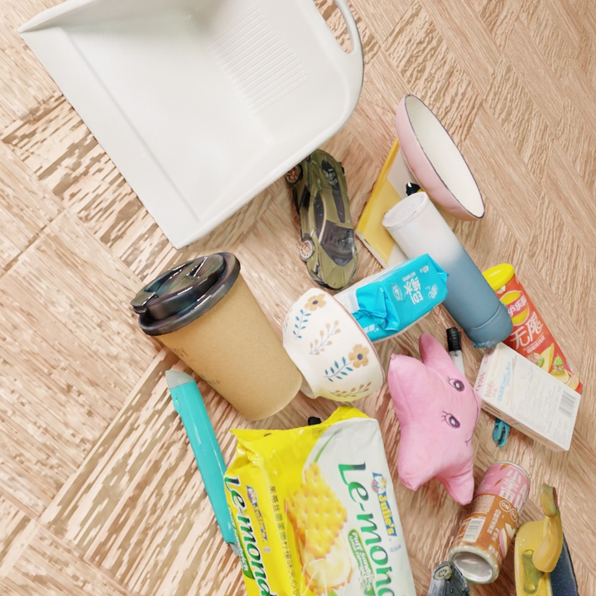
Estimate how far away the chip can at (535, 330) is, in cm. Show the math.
Edges: (500, 263), (577, 392)
Real size across the line of sight: about 20.9 cm
Size in pixels = sqrt((577 - 500)^2 + (392 - 263)^2) = 150 px
Focal length: about 760 px
Depth = focal length * real size / size in pixels = 760 * 20.9 / 150 = 105.9 cm
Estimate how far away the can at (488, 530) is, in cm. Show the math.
Edges: (516, 463), (467, 581)
Real size across the line of sight: about 14.4 cm
Size in pixels = sqrt((516 - 467)^2 + (581 - 463)^2) = 128 px
Depth = focal length * real size / size in pixels = 760 * 14.4 / 128 = 85.5 cm
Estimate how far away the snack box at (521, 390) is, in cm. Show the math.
Edges: (479, 367), (574, 428)
Real size across the line of sight: about 14.8 cm
Size in pixels = sqrt((574 - 479)^2 + (428 - 367)^2) = 113 px
Depth = focal length * real size / size in pixels = 760 * 14.8 / 113 = 99.5 cm
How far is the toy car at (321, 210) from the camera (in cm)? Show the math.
Edges: (313, 151), (340, 290)
Real size across the line of sight: about 15.2 cm
Size in pixels = sqrt((340 - 313)^2 + (290 - 151)^2) = 142 px
Depth = focal length * real size / size in pixels = 760 * 15.2 / 142 = 81.4 cm
